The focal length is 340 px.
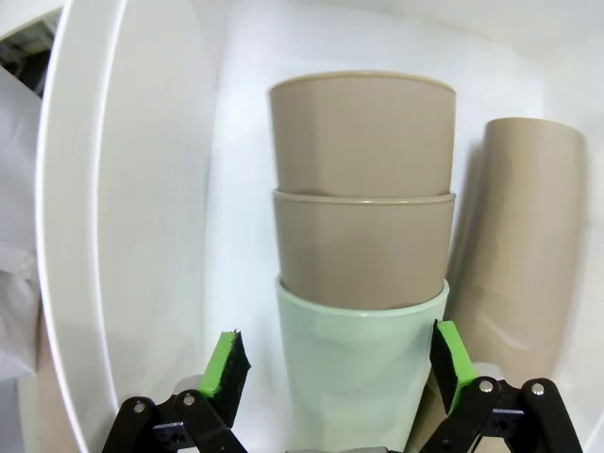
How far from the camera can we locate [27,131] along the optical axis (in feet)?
1.010

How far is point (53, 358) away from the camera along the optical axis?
0.310 metres

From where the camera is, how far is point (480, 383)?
8.6 cm

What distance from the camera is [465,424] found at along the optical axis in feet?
0.239

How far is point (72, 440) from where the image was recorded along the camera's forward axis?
282mm

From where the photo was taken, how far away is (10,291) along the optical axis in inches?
11.34

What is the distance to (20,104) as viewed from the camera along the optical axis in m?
0.292

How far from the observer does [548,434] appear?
6.2 centimetres

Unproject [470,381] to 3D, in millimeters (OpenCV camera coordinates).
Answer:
(51, 46, 89)
